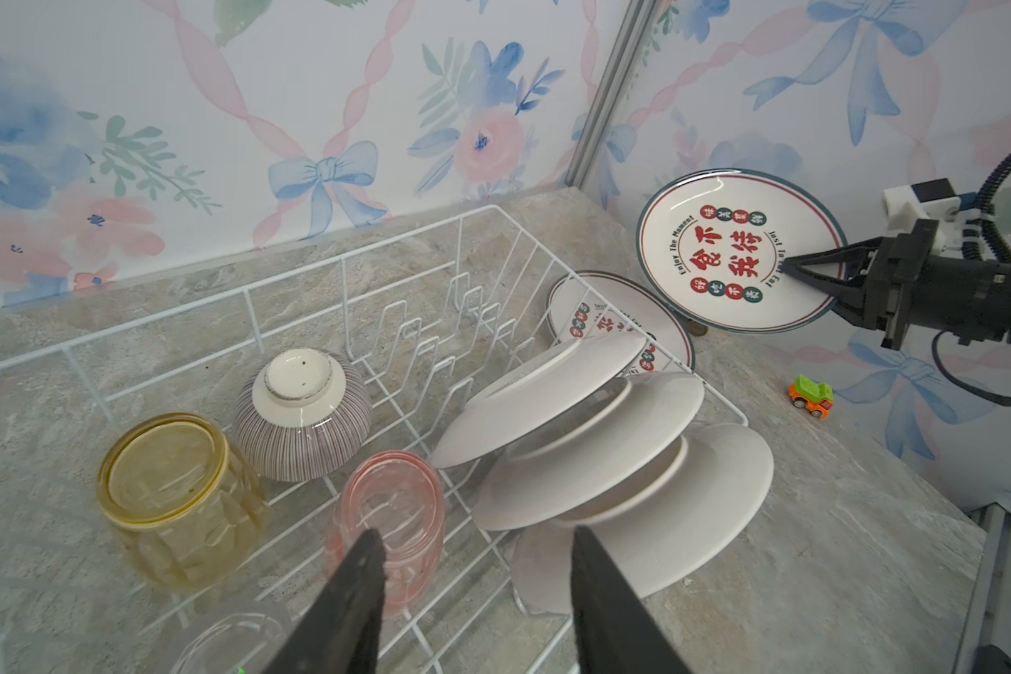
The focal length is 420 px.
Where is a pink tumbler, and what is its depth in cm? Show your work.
Pixel: (394, 509)
Endpoints: (335, 507), (440, 554)
Size in pixels = √((440 − 335)² + (554 − 507)²) = 115 px
Actual size ≈ 6.9 cm
Depth = focal length × actual size ÷ size in pixels = 420 × 6.9 ÷ 115 = 25.2 cm
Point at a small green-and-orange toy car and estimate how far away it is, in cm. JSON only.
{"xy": [810, 393], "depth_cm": 53.6}
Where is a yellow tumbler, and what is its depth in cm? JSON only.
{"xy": [178, 493], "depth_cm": 23.2}
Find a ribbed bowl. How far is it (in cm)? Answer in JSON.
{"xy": [303, 412], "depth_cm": 32.0}
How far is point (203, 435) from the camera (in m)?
0.26
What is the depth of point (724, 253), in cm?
47.6
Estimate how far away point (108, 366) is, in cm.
38.7
